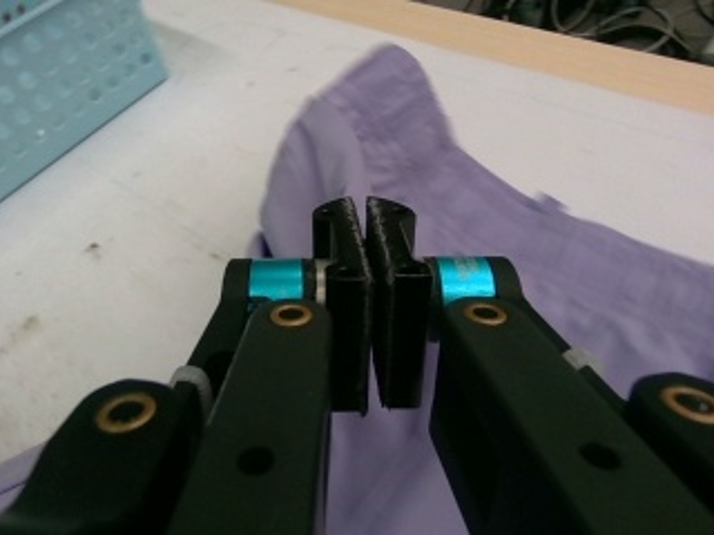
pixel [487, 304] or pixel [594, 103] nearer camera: Pixel [487, 304]
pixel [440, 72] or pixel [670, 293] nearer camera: Pixel [670, 293]
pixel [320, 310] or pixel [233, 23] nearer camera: Pixel [320, 310]
